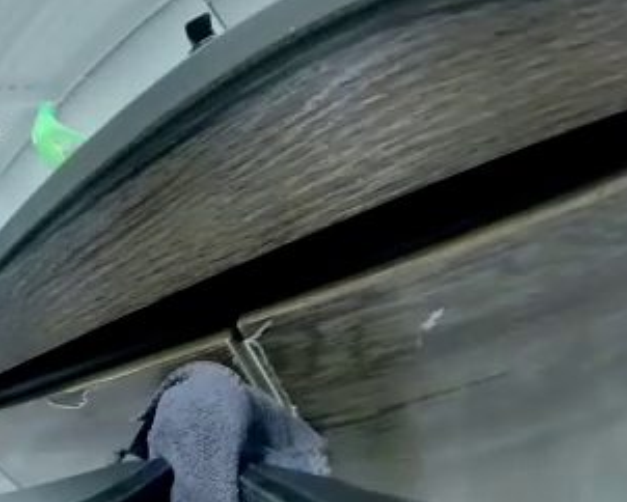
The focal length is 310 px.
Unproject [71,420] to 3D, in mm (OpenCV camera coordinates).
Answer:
(-153, 111, 145)

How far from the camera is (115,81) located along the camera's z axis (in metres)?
3.10

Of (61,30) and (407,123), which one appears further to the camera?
(61,30)

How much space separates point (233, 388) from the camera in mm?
100

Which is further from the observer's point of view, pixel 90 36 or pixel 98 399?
pixel 90 36

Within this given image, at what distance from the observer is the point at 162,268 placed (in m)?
0.11

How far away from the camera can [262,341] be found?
0.416 ft

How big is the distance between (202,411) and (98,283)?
0.07 metres

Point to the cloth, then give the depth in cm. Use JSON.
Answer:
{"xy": [206, 430], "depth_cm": 8.4}

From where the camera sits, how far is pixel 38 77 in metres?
2.52

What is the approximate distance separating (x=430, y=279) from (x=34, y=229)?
0.525ft

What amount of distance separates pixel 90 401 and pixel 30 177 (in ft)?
16.46

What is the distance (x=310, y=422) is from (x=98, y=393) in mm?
120

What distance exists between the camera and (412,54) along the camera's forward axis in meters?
0.09

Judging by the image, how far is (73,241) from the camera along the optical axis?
0.10m

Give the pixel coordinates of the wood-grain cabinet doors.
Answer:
(530,382)

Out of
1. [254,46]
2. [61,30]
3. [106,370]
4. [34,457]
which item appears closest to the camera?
[254,46]

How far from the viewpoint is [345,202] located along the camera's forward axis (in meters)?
0.10

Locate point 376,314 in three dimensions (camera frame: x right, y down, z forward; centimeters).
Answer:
(2.5, 2.3, 12.3)
